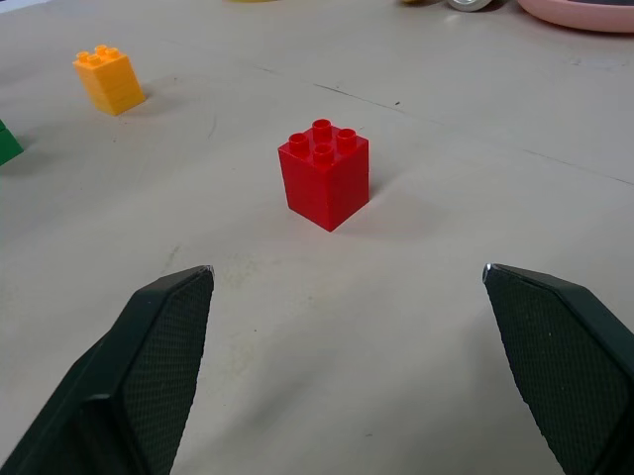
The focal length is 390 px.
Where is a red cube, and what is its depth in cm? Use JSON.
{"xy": [324, 160], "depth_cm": 17.4}
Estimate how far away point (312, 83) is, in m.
0.323
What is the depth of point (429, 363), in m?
0.132
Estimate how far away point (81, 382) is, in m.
0.058
